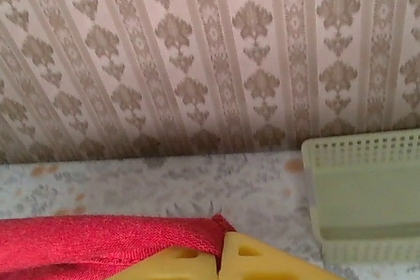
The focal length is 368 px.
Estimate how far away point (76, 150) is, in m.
0.896
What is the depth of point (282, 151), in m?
0.782
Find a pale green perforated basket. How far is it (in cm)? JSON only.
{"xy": [416, 244], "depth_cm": 50.8}
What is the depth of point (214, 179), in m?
0.757
